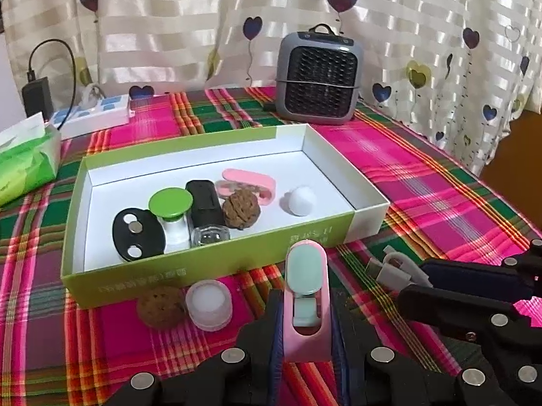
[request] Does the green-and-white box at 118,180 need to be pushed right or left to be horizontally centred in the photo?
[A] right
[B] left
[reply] [A]
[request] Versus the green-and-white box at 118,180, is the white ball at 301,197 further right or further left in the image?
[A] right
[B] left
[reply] [A]
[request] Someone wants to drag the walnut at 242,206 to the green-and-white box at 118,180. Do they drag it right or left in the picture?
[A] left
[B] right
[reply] [A]
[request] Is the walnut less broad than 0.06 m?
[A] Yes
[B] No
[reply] [A]
